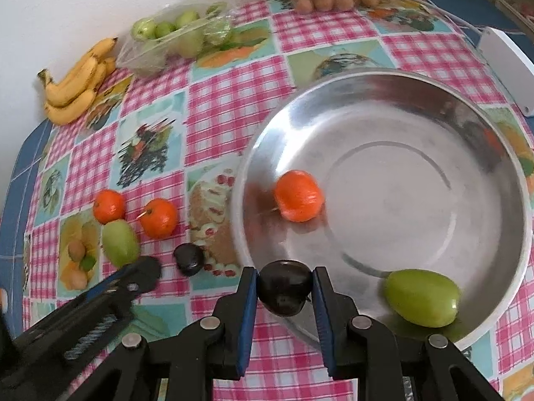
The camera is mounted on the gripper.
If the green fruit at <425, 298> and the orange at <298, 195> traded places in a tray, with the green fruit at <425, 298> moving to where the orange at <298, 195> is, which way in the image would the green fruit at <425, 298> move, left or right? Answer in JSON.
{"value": "left"}
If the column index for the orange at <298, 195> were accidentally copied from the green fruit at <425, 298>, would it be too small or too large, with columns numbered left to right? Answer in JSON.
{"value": "too large"}
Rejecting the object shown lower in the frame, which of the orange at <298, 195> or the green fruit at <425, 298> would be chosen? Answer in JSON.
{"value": "the orange"}
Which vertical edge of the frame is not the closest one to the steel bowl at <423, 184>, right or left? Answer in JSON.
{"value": "left"}
